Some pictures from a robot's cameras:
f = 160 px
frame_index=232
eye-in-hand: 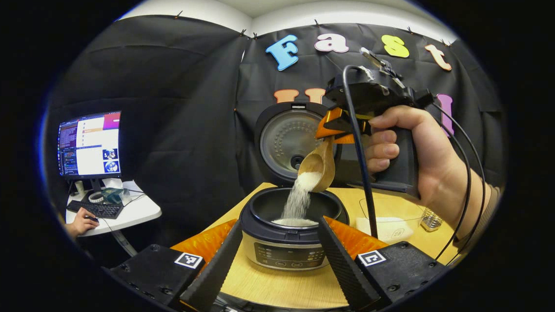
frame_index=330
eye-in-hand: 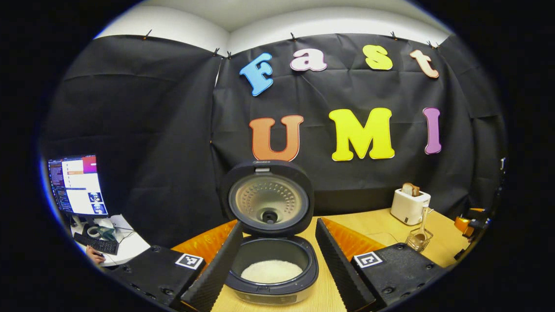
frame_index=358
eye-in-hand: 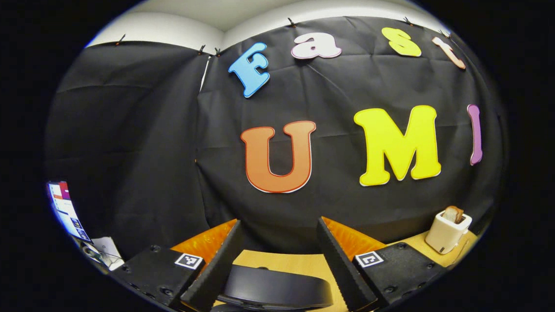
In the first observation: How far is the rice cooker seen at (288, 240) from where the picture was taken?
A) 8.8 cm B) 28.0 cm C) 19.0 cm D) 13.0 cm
C) 19.0 cm
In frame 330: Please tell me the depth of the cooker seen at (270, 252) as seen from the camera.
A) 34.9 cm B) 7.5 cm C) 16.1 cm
A) 34.9 cm
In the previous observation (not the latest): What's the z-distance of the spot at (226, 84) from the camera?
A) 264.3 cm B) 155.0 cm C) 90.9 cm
C) 90.9 cm
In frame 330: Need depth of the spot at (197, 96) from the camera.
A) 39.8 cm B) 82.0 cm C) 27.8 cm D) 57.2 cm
B) 82.0 cm
